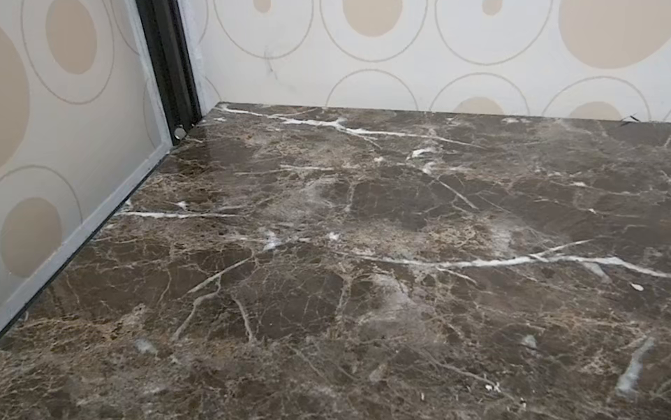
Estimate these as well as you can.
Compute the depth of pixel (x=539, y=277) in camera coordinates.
286mm
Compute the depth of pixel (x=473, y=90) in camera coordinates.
474mm
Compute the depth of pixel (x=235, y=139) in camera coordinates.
446mm
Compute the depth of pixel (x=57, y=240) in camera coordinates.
391mm
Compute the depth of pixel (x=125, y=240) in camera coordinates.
332mm
